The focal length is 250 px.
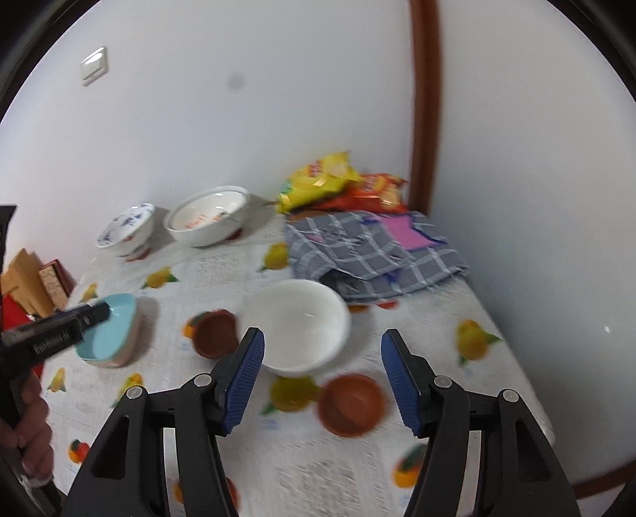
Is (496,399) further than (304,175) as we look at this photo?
No

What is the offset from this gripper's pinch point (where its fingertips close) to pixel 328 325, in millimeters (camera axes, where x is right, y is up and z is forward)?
(5, -28, 156)

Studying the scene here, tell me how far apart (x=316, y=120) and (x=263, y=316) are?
0.459 metres

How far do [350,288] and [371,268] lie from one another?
0.150ft

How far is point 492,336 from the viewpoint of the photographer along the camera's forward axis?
0.279m

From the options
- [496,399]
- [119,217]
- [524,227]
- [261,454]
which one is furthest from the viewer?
[119,217]

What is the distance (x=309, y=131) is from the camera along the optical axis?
0.511 m

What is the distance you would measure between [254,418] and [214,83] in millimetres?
623

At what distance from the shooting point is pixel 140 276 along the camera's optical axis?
0.417 meters

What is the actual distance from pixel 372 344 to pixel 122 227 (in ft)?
2.183

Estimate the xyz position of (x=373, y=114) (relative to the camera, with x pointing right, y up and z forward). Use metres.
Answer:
(0.124, 0.384, 0.503)

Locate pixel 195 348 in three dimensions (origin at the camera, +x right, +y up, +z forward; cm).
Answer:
(-16.2, -9.8, 26.9)

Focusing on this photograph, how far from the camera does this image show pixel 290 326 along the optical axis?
31.3 centimetres

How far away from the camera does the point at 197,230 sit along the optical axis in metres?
0.406

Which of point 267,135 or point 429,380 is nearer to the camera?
point 429,380

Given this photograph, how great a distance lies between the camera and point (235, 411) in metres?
0.068

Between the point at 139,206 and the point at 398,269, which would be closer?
the point at 398,269

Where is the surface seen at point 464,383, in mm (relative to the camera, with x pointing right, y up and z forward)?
(173, -136, 241)

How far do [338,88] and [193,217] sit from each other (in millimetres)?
456

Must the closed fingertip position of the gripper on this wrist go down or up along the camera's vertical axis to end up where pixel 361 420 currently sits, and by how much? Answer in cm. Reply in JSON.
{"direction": "down", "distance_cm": 11.8}

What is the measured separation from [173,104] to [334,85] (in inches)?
14.73

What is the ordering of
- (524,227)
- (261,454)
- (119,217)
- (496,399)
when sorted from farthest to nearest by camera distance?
(119,217) → (524,227) → (261,454) → (496,399)

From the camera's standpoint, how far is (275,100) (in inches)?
17.57

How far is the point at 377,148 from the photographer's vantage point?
22.26 inches

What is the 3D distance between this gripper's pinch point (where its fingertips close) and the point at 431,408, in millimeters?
73

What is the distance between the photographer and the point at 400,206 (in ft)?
1.454

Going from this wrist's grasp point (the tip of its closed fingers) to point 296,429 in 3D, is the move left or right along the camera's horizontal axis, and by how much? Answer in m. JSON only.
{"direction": "left", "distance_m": 0.030}
